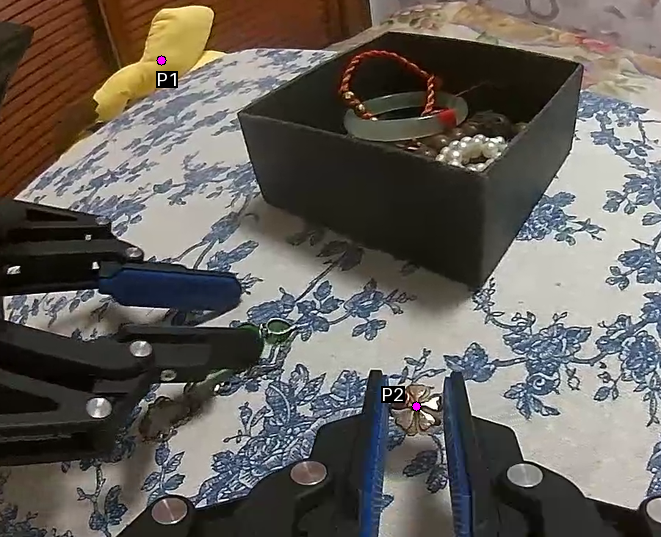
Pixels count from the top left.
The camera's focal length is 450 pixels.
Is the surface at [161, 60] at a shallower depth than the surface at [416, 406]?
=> no
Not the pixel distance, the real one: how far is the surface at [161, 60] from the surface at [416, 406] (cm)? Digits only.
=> 67.8
